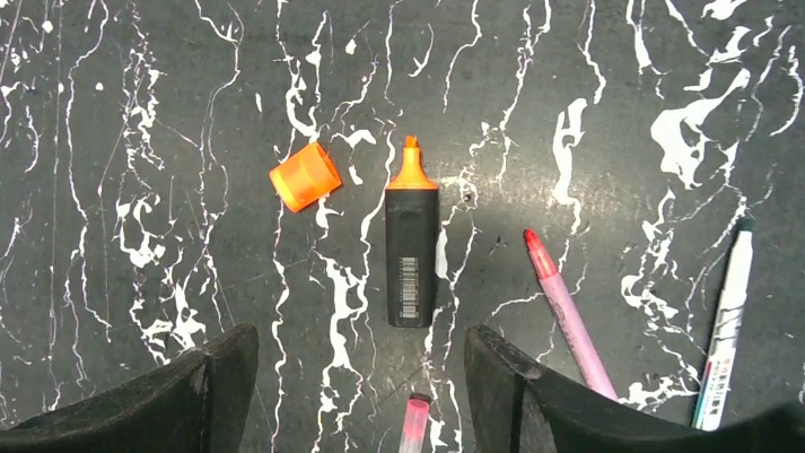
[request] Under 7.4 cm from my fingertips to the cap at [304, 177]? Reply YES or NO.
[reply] NO
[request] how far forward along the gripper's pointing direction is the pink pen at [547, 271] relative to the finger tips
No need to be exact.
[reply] 8 cm
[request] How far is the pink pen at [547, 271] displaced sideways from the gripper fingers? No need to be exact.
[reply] right: 9 cm
